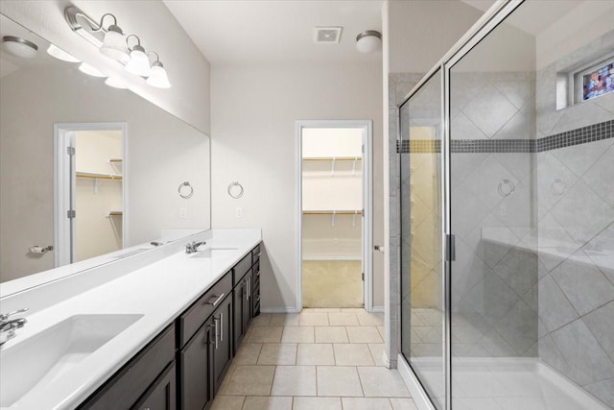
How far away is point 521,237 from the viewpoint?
1263mm

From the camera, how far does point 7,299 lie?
1.17 metres

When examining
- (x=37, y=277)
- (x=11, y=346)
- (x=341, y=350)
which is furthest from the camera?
(x=341, y=350)

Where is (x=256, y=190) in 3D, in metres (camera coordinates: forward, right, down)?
(3.41, -0.55, -0.16)

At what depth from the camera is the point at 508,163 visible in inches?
50.4

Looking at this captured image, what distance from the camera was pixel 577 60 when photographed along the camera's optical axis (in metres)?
1.11

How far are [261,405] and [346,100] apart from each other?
2.89 m

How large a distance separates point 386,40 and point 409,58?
23cm

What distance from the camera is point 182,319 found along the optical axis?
1373 millimetres

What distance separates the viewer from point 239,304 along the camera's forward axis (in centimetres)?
249

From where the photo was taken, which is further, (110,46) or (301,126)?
(301,126)

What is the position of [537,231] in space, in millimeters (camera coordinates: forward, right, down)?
(1213, 895, 104)

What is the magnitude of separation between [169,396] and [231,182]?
2400mm

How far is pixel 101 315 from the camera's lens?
1.21 metres

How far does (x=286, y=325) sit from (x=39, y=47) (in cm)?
274

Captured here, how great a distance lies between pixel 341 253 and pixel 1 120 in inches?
211

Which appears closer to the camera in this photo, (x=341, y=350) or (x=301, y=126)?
(x=341, y=350)

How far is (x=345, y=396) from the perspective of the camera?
201 centimetres

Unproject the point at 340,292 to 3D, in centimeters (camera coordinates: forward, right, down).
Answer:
(412, 44, 115)

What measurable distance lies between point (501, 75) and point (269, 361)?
2.35 metres

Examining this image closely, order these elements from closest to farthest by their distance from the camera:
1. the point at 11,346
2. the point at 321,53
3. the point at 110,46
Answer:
the point at 11,346, the point at 110,46, the point at 321,53

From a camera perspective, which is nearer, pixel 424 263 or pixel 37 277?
pixel 37 277

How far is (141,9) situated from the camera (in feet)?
6.82
